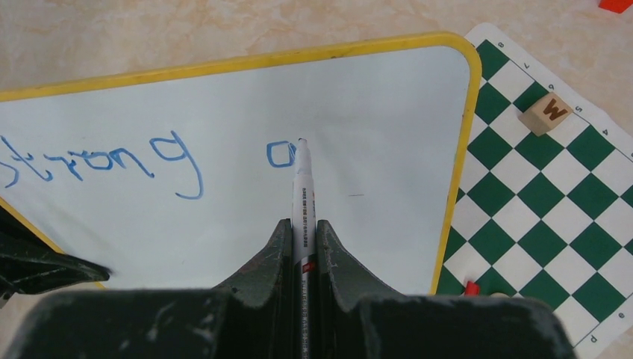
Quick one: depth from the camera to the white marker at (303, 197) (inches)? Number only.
5.5
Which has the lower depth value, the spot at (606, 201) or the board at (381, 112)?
board at (381, 112)
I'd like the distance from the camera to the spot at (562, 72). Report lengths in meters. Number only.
0.363
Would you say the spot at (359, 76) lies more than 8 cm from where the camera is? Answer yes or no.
yes
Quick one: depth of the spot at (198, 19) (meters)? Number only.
0.436
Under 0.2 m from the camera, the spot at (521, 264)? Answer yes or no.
no
